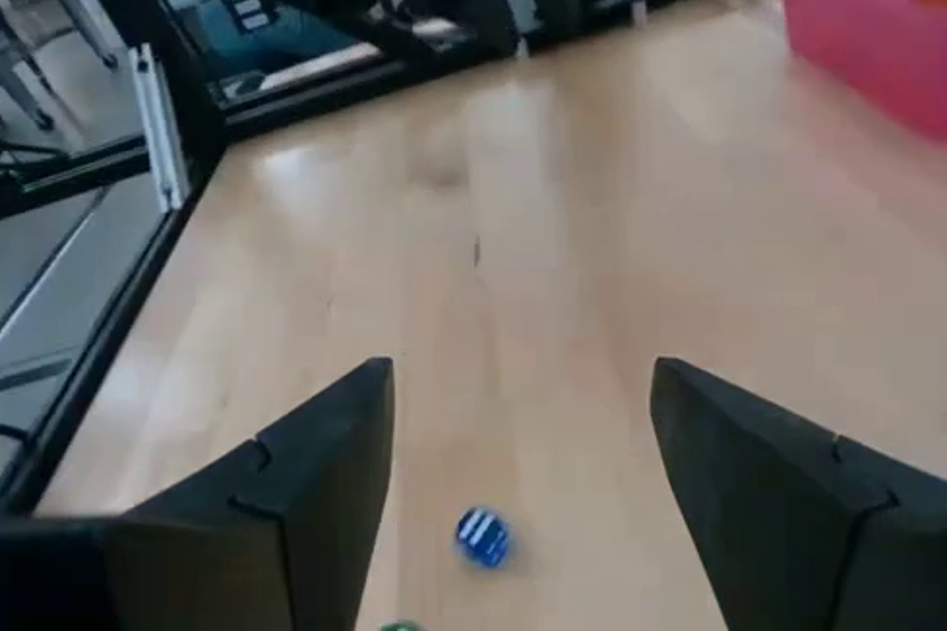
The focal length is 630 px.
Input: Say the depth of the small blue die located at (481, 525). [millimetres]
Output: 208
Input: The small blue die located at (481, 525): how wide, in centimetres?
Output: 1.7
